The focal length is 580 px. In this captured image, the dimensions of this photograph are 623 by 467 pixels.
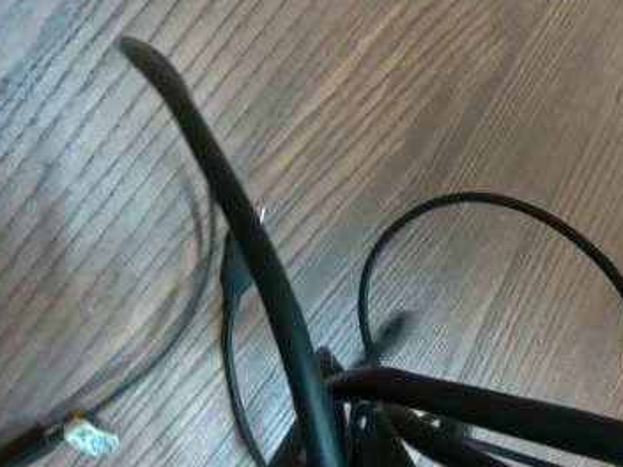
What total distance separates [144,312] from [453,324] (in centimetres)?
17.8

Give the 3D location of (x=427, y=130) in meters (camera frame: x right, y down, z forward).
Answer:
(0.066, -0.058, 0.319)

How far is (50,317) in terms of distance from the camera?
239 millimetres

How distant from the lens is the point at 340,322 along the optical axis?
302 mm

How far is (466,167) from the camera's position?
0.334 meters

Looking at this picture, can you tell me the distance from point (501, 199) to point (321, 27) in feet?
0.503

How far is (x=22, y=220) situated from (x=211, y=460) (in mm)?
137

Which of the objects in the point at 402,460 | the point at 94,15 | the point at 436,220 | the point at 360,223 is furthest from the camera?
the point at 436,220

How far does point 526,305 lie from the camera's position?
0.365m

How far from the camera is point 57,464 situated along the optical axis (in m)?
0.244

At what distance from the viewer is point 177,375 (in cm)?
26.4

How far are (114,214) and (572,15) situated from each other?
0.315 metres

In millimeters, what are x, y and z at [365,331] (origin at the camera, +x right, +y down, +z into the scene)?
(29, 53, 309)

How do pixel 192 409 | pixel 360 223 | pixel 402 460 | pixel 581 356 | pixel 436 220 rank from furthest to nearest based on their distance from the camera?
pixel 581 356, pixel 436 220, pixel 360 223, pixel 192 409, pixel 402 460

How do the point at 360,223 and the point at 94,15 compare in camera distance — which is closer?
the point at 94,15

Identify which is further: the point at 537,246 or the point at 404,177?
the point at 537,246

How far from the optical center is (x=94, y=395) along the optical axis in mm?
249

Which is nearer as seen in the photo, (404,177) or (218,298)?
(218,298)

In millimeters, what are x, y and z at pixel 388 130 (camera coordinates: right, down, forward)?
(42, -56, 307)

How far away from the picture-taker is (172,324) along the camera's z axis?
262 mm

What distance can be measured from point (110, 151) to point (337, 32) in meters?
0.126

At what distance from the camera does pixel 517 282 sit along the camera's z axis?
0.360 metres

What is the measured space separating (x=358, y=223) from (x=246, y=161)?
0.069 m
